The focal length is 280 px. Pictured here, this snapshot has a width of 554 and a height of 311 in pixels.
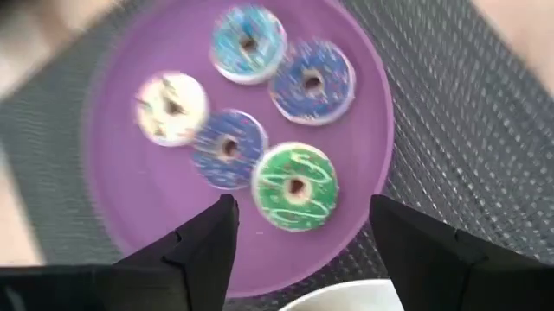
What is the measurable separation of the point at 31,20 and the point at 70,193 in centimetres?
15.4

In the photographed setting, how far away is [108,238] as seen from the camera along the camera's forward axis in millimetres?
203

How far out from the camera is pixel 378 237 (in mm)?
98

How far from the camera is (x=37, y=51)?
231mm

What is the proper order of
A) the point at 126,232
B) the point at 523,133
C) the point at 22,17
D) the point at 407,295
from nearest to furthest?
the point at 407,295, the point at 523,133, the point at 126,232, the point at 22,17

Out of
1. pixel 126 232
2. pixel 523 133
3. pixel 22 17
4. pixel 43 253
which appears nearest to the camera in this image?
pixel 523 133

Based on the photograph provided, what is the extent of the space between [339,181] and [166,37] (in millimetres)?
148

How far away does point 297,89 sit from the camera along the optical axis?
16.0cm

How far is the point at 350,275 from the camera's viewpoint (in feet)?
0.535

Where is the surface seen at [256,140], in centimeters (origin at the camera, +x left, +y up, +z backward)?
(1.2, 1.0, -16.5)

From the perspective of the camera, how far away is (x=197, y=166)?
17.3 cm

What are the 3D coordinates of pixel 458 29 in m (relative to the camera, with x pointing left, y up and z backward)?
(-0.104, 0.074, -0.160)

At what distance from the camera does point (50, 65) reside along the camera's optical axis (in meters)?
0.227

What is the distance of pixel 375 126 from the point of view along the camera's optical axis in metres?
0.147

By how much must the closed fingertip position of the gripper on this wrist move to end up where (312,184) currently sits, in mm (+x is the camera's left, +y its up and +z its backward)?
(-8, 4, -42)

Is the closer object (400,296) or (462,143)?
(400,296)

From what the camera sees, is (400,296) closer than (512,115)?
Yes

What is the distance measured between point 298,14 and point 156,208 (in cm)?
15.3

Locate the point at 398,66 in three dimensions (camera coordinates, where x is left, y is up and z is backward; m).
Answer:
(-0.072, 0.055, -0.166)

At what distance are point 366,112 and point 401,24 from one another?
0.065m

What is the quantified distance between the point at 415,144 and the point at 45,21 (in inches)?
11.86

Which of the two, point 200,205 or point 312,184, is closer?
point 312,184

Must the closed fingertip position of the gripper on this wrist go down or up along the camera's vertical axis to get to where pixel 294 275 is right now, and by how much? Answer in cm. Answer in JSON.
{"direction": "down", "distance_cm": 4.4}

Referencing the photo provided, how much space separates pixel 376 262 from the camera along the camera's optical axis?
0.161m

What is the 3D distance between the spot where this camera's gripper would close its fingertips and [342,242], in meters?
0.050

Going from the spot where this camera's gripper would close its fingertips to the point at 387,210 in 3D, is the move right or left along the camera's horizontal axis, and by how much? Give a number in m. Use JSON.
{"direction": "right", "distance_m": 0.025}

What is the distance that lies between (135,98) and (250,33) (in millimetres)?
92
